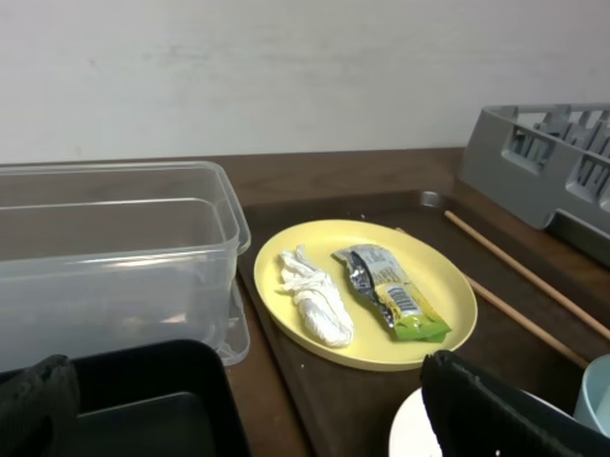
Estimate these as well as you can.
For the brown tray at <347, 399> to line up with the gripper, a person would need to move it in this view to the left.
to line up with the gripper, the yellow plate at <375, 353> should go in the frame to the left.
In the frame, the light-blue bowl at <601, 370> relative to the yellow plate at <375, 353> is on the right.
